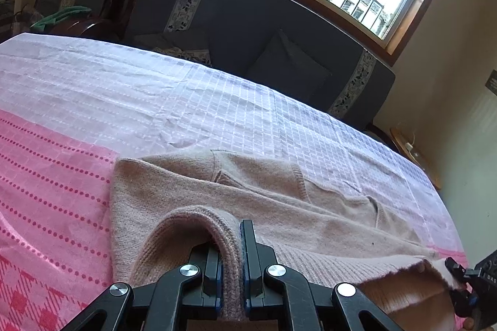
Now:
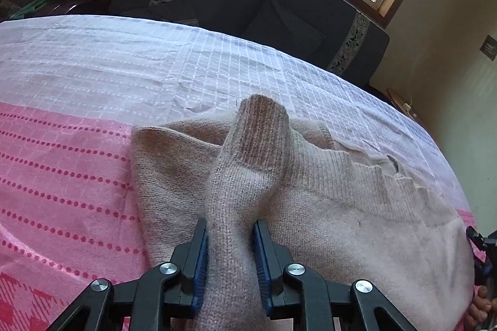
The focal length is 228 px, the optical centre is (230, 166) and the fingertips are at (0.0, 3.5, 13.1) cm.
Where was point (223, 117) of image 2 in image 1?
[197, 154]
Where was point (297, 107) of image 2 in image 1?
[278, 147]
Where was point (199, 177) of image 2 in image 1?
[162, 201]
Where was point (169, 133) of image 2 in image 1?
[141, 164]
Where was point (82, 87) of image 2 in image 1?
[84, 113]
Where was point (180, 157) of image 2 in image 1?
[148, 183]
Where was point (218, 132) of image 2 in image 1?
[190, 167]
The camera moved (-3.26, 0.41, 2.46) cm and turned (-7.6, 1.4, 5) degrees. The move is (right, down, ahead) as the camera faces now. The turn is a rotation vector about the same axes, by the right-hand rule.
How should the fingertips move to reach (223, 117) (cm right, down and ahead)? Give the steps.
Same point in image 1: (197, 154)
Lens distortion: small
Without the rotation = (197, 154) rotated by (7.6, -1.4, -5) degrees = (188, 126)
Disparity in x = 188 − 223 = -35 px
Pixels from centre = 188 − 230 = -42 px
Depth = (focal length × move right − pixels from centre × move ahead) ÷ disparity = (228 × (-3.26) − (-42) × 2.46) ÷ (-35) = (-743.28 − (-103.32)) ÷ (-35) = -639.96 ÷ (-35) = 18.3 cm
Right of the camera ≈ -0.6 cm
Down from the camera ≈ -4.1 cm
From the fingertips = (right, down, depth) − fingertips = (-0.6, -4.1, 18.3) − (0.0, 3.5, 13.1) = (-0.6, -7.6, 5.2) cm
Between the fingers? no
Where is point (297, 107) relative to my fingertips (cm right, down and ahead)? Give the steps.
Same point in image 1: (278, 147)
Lens distortion: too large to triangulate
Depth by eye ≈ 27.1 cm
Right of the camera ≈ 8.4 cm
Down from the camera ≈ -7.5 cm
From the fingertips = (right, down, depth) − fingertips = (8.4, -7.5, 27.1) − (0.0, 3.5, 13.1) = (8.4, -11.0, 14.0) cm
Between the fingers? no
